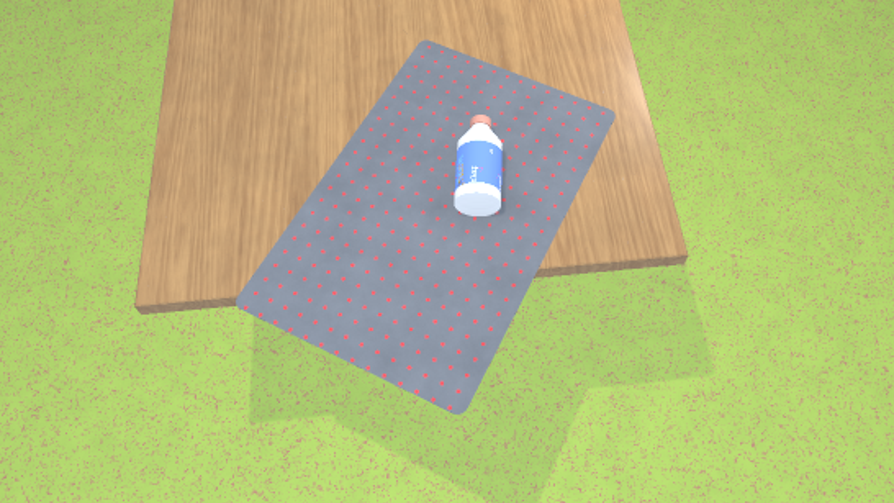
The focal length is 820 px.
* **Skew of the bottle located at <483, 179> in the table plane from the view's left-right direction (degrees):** 87 degrees
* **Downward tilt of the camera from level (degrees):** 62 degrees
